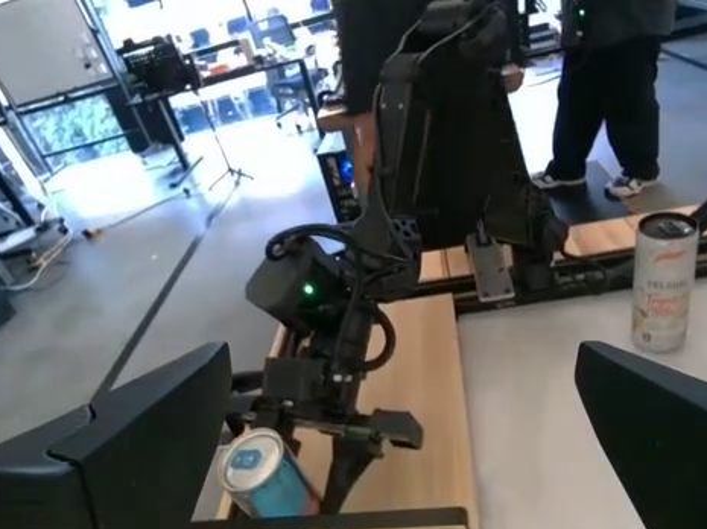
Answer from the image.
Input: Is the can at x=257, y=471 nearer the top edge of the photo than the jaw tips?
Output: no
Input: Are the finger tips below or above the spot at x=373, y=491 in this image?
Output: above
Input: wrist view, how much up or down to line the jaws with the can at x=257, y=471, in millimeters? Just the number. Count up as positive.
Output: -198
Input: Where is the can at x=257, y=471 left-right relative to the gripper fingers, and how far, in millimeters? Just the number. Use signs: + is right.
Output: -84
